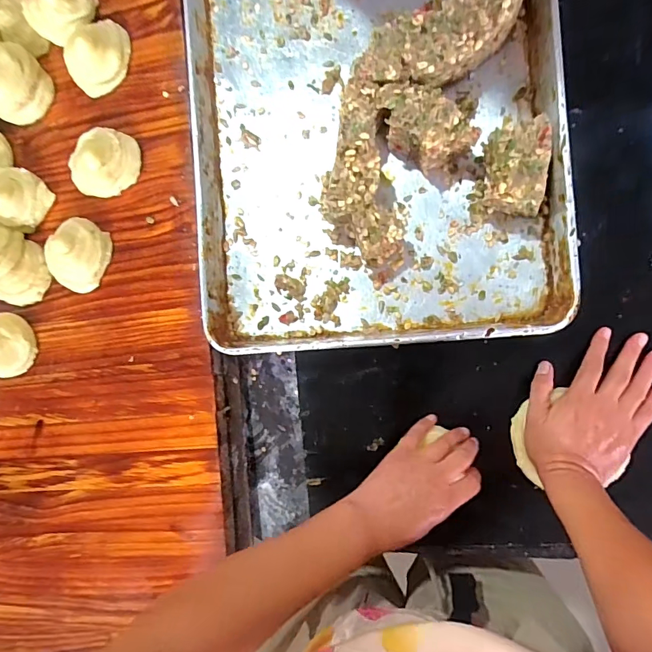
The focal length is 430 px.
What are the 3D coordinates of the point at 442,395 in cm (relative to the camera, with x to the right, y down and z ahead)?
(13.6, 8.2, 50.8)

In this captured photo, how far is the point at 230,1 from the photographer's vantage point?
1.813 feet

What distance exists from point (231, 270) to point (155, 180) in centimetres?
14.2

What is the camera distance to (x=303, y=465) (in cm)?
54.3

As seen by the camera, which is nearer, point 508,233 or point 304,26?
point 508,233

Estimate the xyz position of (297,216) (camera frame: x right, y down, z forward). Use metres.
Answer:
(-0.035, -0.135, 0.536)

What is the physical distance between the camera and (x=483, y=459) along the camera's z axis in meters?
0.492

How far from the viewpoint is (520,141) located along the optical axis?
0.440 m

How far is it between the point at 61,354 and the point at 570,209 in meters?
0.609

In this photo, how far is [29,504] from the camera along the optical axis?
0.546m

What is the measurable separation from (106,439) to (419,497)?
1.241ft

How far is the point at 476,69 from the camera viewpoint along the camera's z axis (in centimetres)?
49.8

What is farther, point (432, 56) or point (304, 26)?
point (304, 26)

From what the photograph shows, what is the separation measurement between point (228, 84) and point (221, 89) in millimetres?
12

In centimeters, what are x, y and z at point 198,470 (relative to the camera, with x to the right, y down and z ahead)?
(-15.0, 17.0, 51.3)

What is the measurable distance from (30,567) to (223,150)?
0.596 m

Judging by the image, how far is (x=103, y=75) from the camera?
0.532 m

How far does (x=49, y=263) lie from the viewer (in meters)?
0.537

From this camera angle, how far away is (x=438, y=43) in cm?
45.3

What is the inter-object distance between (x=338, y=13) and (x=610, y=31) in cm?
30.6
